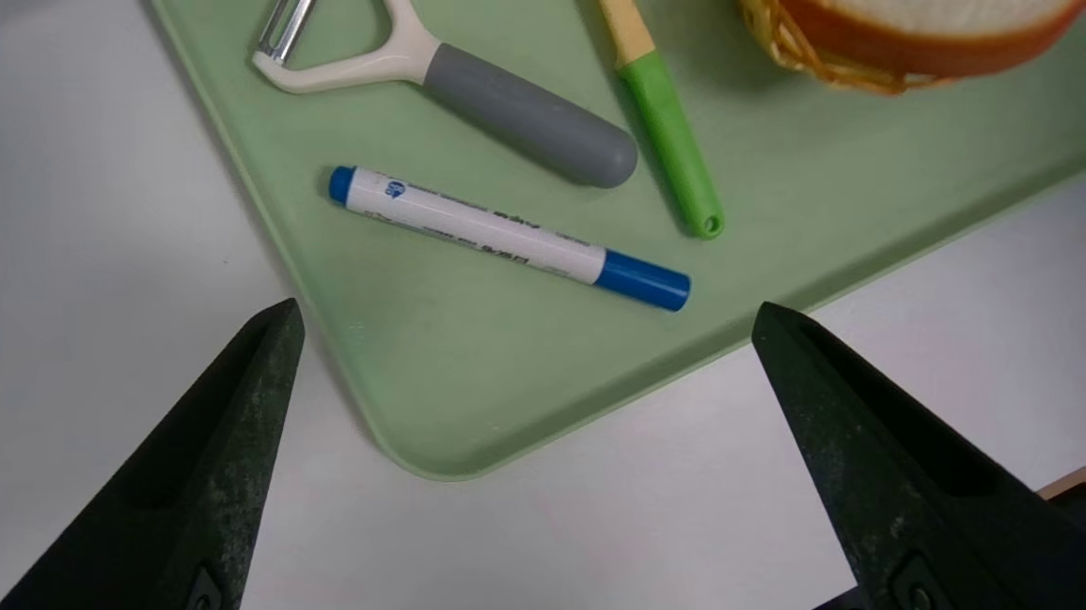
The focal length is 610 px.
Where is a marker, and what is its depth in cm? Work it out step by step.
Pixel: (484, 230)
Endpoints: (327, 180), (689, 294)
Size in pixels = √((689 − 327)² + (294 − 180)²) = 380 px
Actual size ≈ 14.7 cm
Distance = focal length × actual size / size in pixels = 610 × 14.7 / 380 = 23.6 cm
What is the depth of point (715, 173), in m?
0.254
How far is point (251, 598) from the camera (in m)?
0.252
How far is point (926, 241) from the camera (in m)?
0.270
